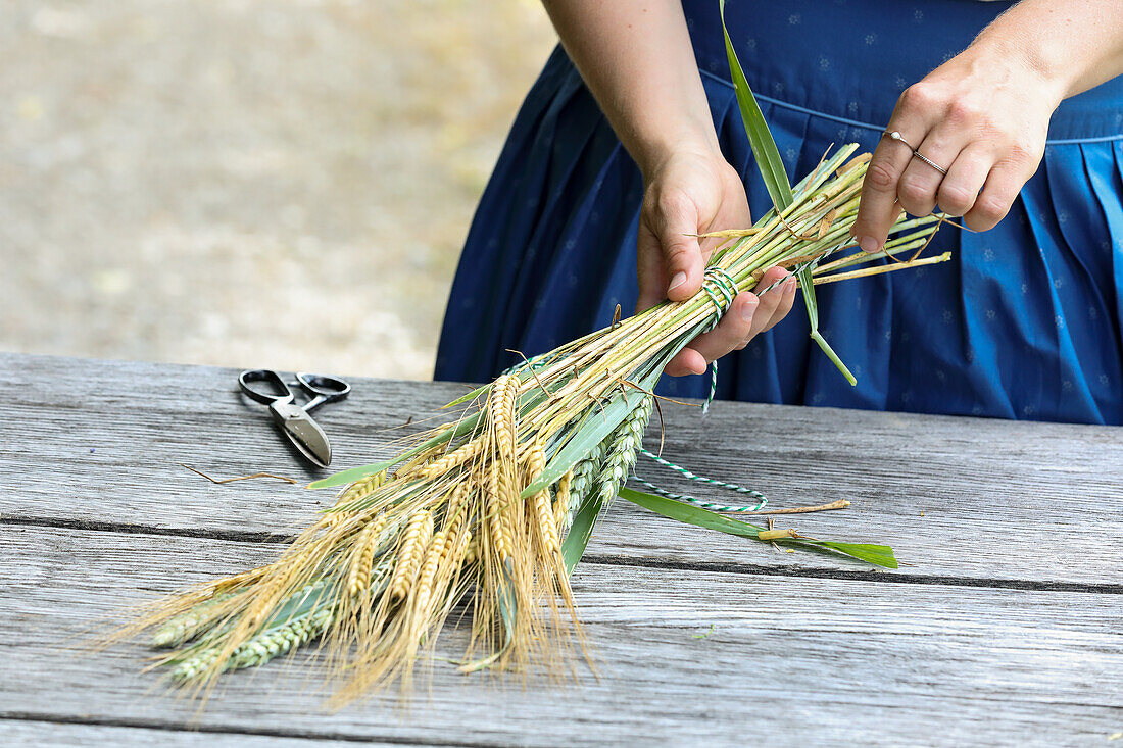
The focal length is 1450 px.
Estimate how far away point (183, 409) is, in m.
1.035
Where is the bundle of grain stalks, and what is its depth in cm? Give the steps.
Pixel: (514, 479)
Endpoints: (199, 687), (934, 220)
Span in the image = sqrt((934 - 199)**2 + (687 - 220)**2) = 871 px
Actual span ~ 49.5 cm
Distance from the camera = focal length * actual span / span in the image = 1450 * 49.5 / 871 = 82.4 cm
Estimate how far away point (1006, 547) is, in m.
0.906
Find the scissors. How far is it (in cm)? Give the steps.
Pixel: (294, 411)
Endpoints: (257, 368), (330, 461)
Span in the image = sqrt((330 - 257)**2 + (461 - 368)**2) = 118 px
Actual span ~ 8.4 cm
Distance from the camera = focal length * actual span / span in the image = 1450 * 8.4 / 118 = 103.2 cm
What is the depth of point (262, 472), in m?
0.952
